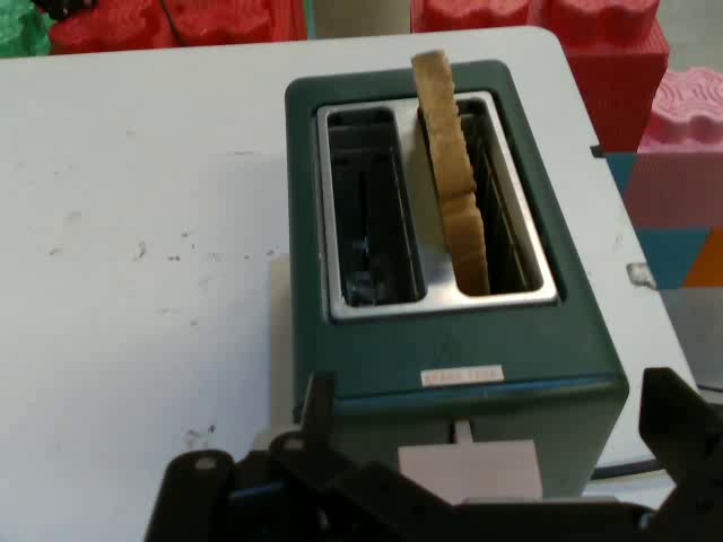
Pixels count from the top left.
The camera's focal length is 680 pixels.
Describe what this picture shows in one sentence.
A dark green two-slot toaster with a slice of bread sticking out of one slot sits on a white table, with black gripper fingers in the foreground and colourful blocks in the background.

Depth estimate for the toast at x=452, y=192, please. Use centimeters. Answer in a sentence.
From the lens, the toast at x=452, y=192 is about 27 cm away.

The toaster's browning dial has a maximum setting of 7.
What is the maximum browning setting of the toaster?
Setting 7

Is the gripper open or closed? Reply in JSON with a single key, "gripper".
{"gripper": "open"}

